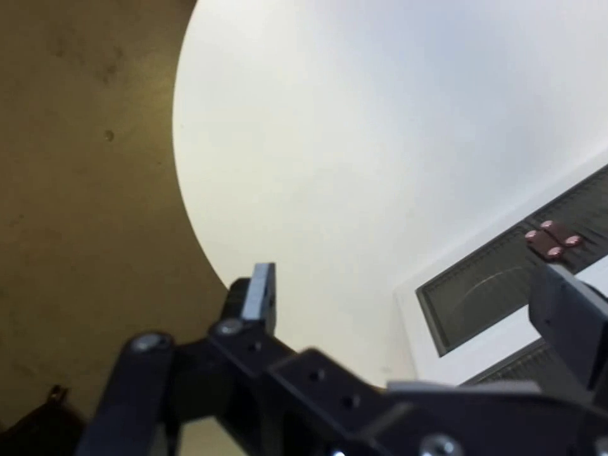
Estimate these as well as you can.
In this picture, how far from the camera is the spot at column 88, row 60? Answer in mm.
1440 mm
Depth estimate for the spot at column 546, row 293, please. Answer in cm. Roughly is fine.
15 cm
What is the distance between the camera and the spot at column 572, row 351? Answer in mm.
134 mm
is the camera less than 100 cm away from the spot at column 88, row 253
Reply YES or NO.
NO
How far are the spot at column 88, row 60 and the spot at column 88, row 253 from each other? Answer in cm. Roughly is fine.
63 cm
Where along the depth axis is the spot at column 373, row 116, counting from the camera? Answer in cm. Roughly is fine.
74 cm
